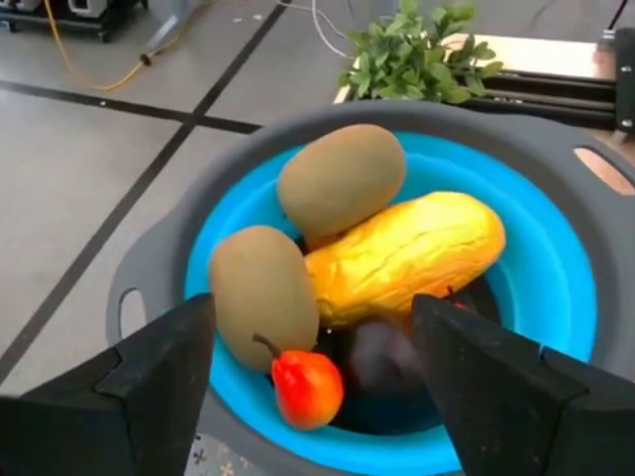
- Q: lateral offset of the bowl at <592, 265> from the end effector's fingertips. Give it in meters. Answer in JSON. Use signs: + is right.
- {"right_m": 0.12}
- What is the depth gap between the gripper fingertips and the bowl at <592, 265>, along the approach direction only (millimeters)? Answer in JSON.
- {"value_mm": 70}
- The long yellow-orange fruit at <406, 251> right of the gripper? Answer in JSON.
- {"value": true}
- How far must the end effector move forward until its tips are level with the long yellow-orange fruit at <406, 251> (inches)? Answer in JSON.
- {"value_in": 4}
